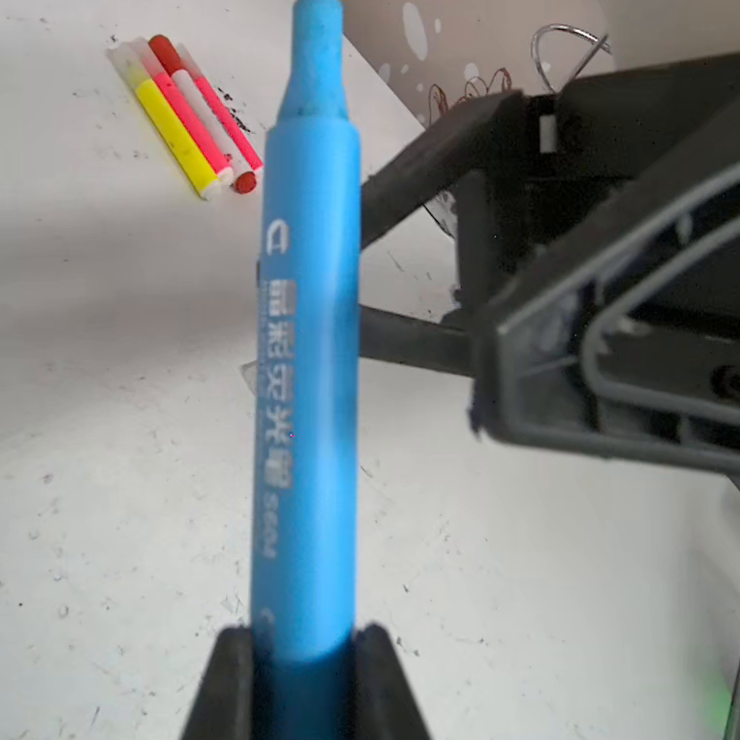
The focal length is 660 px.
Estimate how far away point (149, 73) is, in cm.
46.4
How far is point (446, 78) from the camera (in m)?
0.764
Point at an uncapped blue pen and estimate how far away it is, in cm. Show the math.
Location: (309, 369)
Opposite edges: (255, 418), (357, 420)
Size in the image = √((357 − 255)² + (420 − 418)²) = 102 px
Physical size ≈ 1.4 cm
Depth = focal length × physical size / size in the image = 660 × 1.4 / 102 = 9.1 cm
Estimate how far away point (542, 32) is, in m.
0.674
